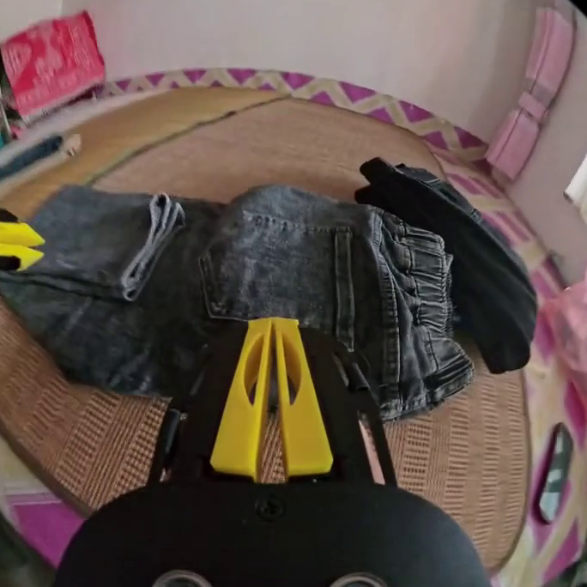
So how far away from us is the spot at <93, 424> in this picture? I need it in inches. Just the number. Answer: 8.4
Does the spot at <392, 130> appear closer to the camera than the spot at <363, 272> in this picture? Answer yes or no. Answer: no
please estimate depth for the spot at <466, 416>
I need it in inches. Just the number. Answer: 12.1
Can you tell how far the spot at <234, 277> is from the camera? I need it in inches. Just the number. Answer: 12.8
the depth at the spot at <291, 267>? I need it in inches. Just the number. Answer: 13.8
Depth to the spot at <493, 306>, please. I need it in inches. Just the number. Answer: 13.2
